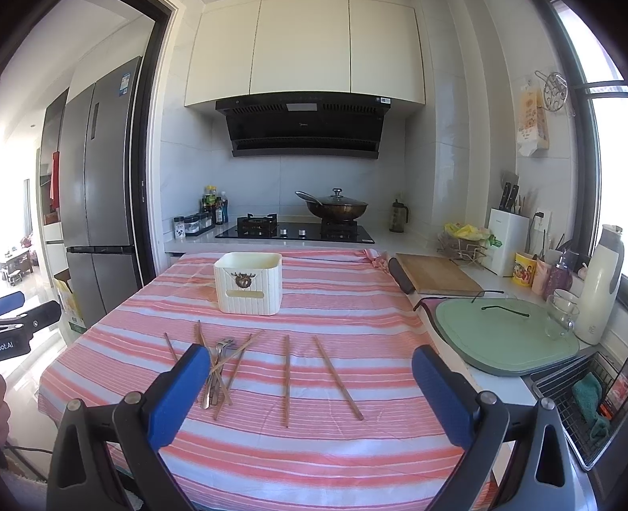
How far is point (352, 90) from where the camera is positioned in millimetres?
996

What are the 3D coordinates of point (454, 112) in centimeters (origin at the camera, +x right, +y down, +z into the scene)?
(66.7, -69.6, 88.5)

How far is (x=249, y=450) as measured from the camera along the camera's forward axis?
0.789 ft

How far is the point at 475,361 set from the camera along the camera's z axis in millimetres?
319

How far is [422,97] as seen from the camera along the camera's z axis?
97.9 cm

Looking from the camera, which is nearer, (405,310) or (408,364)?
(408,364)

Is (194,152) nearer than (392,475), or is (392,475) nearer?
(392,475)

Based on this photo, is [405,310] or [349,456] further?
[405,310]

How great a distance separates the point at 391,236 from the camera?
4.195 feet

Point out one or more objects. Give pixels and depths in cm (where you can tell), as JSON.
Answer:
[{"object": "wok", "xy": [338, 208], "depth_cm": 115.4}, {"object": "green mat", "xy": [505, 335], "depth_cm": 37.4}, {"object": "wooden cutting board", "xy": [434, 274], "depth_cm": 69.2}, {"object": "white kettle", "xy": [601, 283]}]

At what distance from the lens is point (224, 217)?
59.95 inches

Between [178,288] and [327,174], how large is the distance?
1132 mm

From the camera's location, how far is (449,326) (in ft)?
1.396

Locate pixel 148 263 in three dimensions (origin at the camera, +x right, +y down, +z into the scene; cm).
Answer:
(-81.5, 2.7, 100.9)

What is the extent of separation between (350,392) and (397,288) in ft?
1.546

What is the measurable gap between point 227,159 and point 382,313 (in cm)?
141.0

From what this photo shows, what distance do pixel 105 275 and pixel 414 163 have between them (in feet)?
6.306

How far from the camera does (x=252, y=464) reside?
0.721ft
